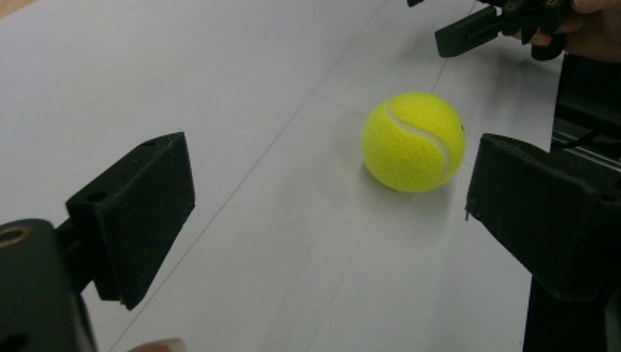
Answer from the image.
1. Determine whether the tennis ball is wider than 5 inches.
nope
